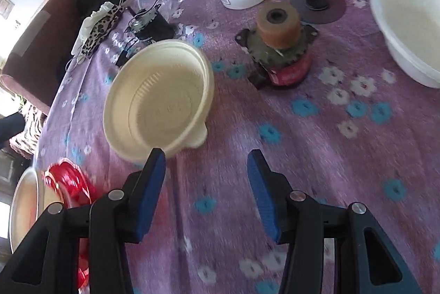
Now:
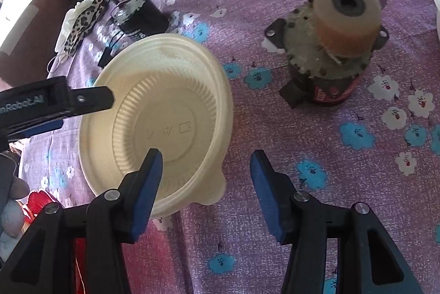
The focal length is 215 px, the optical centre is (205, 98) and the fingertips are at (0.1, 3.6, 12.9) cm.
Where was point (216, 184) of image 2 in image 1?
[200, 132]
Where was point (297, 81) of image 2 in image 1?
[259, 70]
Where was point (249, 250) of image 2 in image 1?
[226, 193]
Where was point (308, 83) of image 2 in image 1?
[263, 69]
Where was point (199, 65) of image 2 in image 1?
[195, 62]
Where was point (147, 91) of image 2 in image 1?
[156, 81]
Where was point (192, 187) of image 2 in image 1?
[183, 138]
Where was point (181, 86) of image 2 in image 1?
[181, 77]
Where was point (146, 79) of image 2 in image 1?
[155, 73]
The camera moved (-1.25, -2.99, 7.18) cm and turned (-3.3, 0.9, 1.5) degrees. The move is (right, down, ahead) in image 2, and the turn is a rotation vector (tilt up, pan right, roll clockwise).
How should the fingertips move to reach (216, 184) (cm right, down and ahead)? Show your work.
Match in image 1: (200, 132)
Lens distortion: too large to triangulate
Estimated depth ≈ 11.4 cm
Right of the camera ≈ 0.6 cm
Down from the camera ≈ 4.8 cm
Offset = (right, down, depth) - fingertips = (0.6, 4.8, 11.4) - (0.1, 3.6, 12.9) = (0.5, 1.2, -1.5) cm
Between the fingers? yes
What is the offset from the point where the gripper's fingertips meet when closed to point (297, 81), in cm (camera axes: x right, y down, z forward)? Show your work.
Match in image 1: (259, 70)
Lens distortion: too large to triangulate
Estimated depth ≈ 12.9 cm
Right of the camera ≈ 5.9 cm
Down from the camera ≈ -1.1 cm
Offset = (right, down, depth) - fingertips = (5.9, -1.1, 12.9) - (0.1, 3.6, 12.9) = (5.8, -4.7, 0.0) cm
Between the fingers? no
